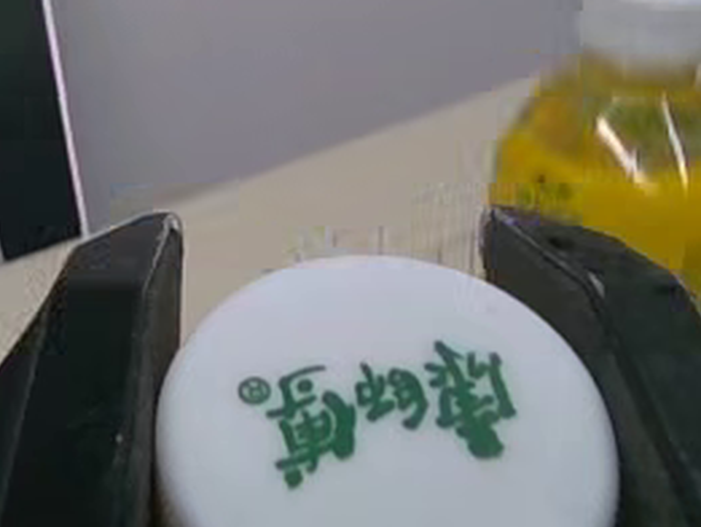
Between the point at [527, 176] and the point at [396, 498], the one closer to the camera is the point at [396, 498].
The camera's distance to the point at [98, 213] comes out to 84.3 centimeters.
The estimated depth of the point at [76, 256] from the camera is 8.6 centimeters.
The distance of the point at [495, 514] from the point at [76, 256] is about 3.9 centimeters.
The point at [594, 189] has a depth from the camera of 25.1 centimeters.
